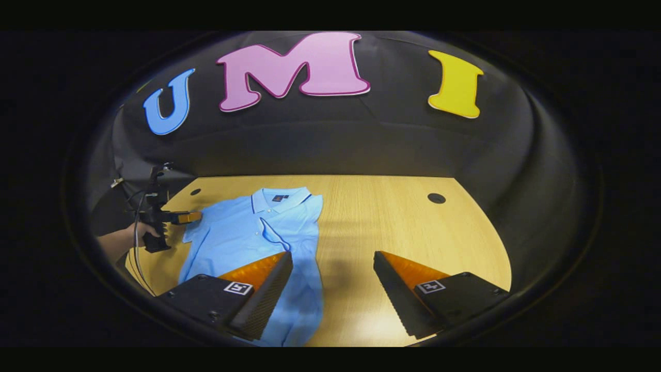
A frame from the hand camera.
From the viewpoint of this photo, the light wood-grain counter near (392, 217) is 366 mm away.
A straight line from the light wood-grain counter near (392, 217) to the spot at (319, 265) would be 218 mm long.
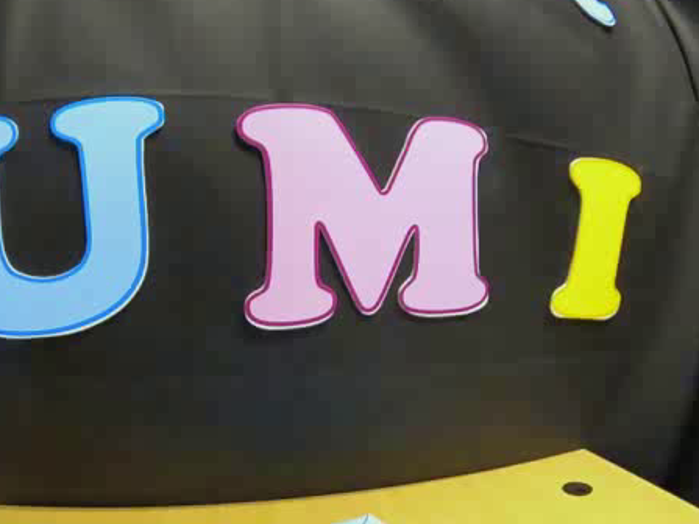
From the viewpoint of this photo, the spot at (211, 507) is 632 mm away.
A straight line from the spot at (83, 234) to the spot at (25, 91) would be 230 mm long.
